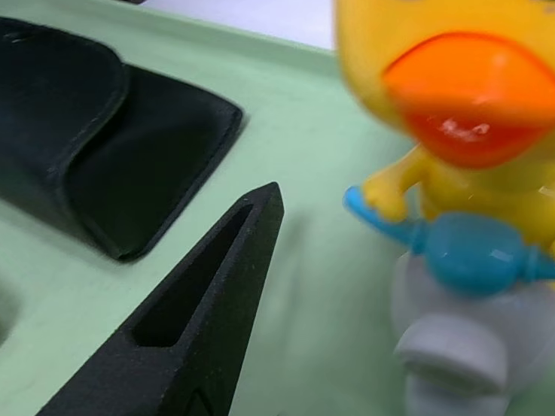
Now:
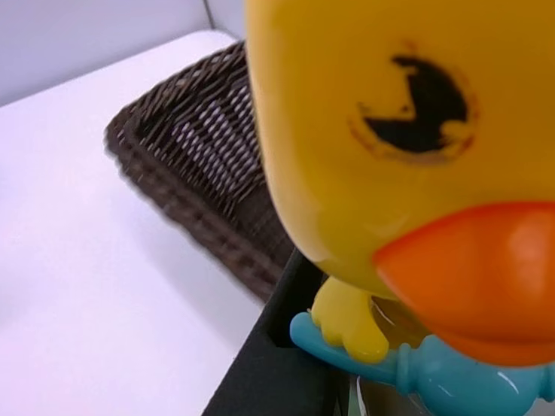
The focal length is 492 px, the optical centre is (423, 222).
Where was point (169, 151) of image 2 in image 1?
out of view
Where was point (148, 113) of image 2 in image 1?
out of view
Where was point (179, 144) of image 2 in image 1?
out of view
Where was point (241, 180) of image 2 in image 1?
out of view
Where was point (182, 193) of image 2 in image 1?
out of view
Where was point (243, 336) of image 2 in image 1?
out of view
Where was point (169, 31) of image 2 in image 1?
out of view
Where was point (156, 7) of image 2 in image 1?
out of view
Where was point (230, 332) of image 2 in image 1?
out of view
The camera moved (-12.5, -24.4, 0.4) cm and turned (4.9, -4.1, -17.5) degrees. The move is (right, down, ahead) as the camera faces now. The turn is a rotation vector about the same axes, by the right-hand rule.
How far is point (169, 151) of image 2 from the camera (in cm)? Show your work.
Match in image 1: out of view, so can't triangulate
Depth by eye ≈ 31.4 cm
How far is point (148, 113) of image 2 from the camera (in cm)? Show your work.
Match in image 1: out of view, so can't triangulate
Depth by eye ≈ 30.1 cm
